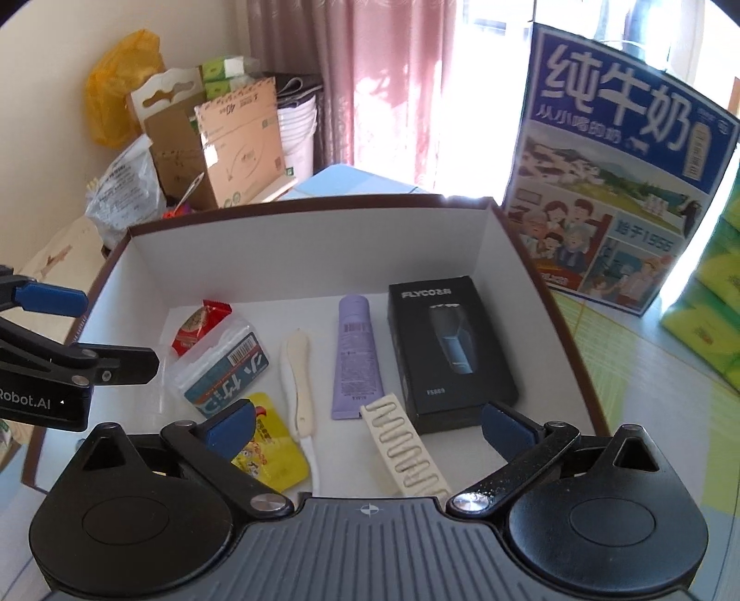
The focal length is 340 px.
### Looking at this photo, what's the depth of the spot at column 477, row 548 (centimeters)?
4.5

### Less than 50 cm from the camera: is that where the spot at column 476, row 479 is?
Yes.

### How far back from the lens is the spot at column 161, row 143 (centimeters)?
83.1

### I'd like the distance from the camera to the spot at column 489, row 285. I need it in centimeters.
29.3

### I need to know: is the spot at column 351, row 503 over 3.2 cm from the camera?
Yes.

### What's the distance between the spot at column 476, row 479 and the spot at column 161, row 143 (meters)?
1.159

